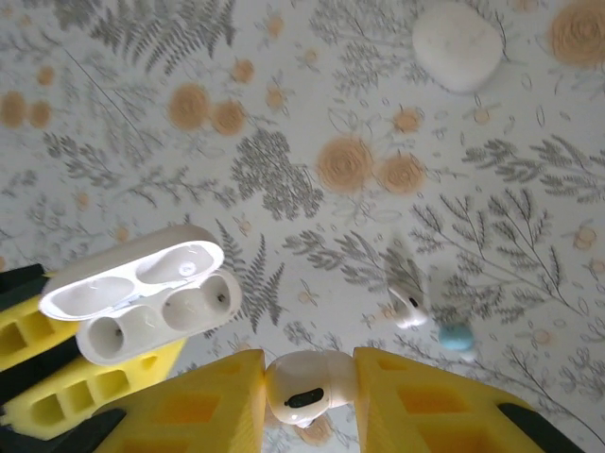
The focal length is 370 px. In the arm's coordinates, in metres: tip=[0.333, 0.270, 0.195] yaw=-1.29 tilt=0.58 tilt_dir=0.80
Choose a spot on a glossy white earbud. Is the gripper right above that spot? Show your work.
Glossy white earbud: pixel (317, 389)
Where the gripper would land: (309, 366)
Gap right in the picture ~ 0.005 m
Gap up in the picture ~ -0.001 m
Picture right, in the arm's axes = (cos(yaw), sin(yaw)) = (cos(-1.29), sin(-1.29)) = (0.277, -0.961)
Picture up, in the arm's axes = (-sin(yaw), cos(yaw)) = (0.961, 0.277)
Move = gap right * picture right + gap up * picture up = 0.005 * (0.277, -0.961) + (-0.001) * (0.961, 0.277) = (0.000, -0.005) m
Target = tip + move = (0.333, 0.270) + (0.000, -0.005) = (0.333, 0.265) m
Length of the move = sqrt(0.000**2 + (-0.005)**2) = 0.005 m
Lined up (within 0.02 m)? 0.005 < 0.02, so yes
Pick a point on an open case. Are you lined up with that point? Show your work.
Open case: pixel (142, 300)
Where the gripper would land: (309, 366)
Gap right in the picture ~ -0.067 m
Gap up in the picture ~ 0.012 m
Picture right, in the arm's axes = (cos(yaw), sin(yaw)) = (cos(-1.29), sin(-1.29)) = (0.277, -0.961)
Picture up, in the arm's axes = (-sin(yaw), cos(yaw)) = (0.961, 0.277)
Move = gap right * picture right + gap up * picture up = -0.067 * (0.277, -0.961) + 0.012 * (0.961, 0.277) = (-0.007, 0.068) m
Target = tip + move = (0.333, 0.270) + (-0.007, 0.068) = (0.326, 0.338) m
Length of the move = sqrt((-0.007)**2 + 0.068**2) = 0.068 m
Lined up (within 0.02 m)? 0.068 >= 0.02, so no
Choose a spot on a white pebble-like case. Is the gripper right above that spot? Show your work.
White pebble-like case: pixel (458, 45)
Where the gripper would land: (309, 366)
Gap right in the picture ~ 0.053 m
Gap up in the picture ~ 0.154 m
Picture right, in the arm's axes = (cos(yaw), sin(yaw)) = (cos(-1.29), sin(-1.29)) = (0.277, -0.961)
Picture up, in the arm's axes = (-sin(yaw), cos(yaw)) = (0.961, 0.277)
Move = gap right * picture right + gap up * picture up = 0.053 * (0.277, -0.961) + 0.154 * (0.961, 0.277) = (0.163, -0.008) m
Target = tip + move = (0.333, 0.270) + (0.163, -0.008) = (0.496, 0.262) m
Length of the move = sqrt(0.163**2 + (-0.008)**2) = 0.163 m
Lined up (within 0.02 m)? 0.163 >= 0.02, so no
